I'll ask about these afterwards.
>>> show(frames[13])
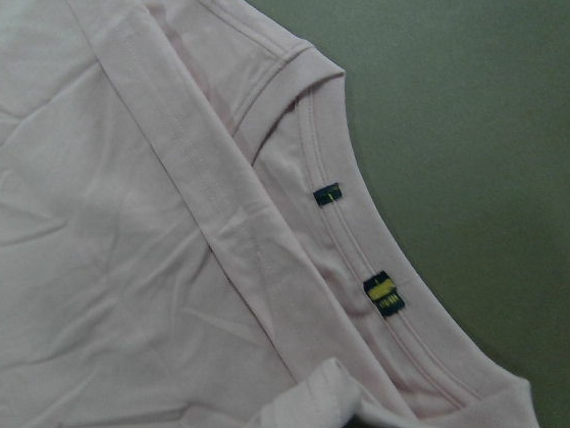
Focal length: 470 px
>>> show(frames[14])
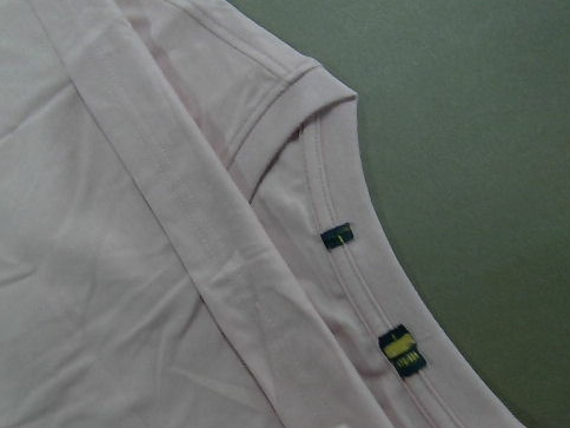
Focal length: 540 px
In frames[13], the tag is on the right.
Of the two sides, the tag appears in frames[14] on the right.
